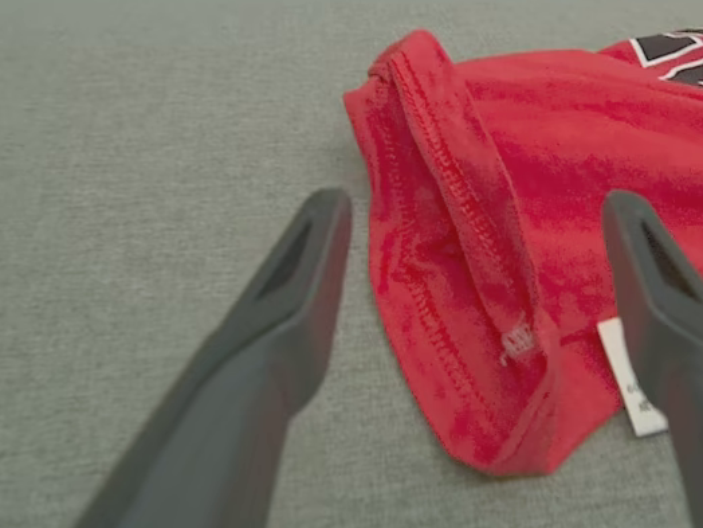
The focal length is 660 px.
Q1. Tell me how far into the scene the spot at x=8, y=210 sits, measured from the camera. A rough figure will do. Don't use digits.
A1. nine inches

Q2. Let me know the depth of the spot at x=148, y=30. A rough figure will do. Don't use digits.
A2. thirteen inches

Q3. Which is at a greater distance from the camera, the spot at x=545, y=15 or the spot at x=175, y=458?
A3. the spot at x=545, y=15

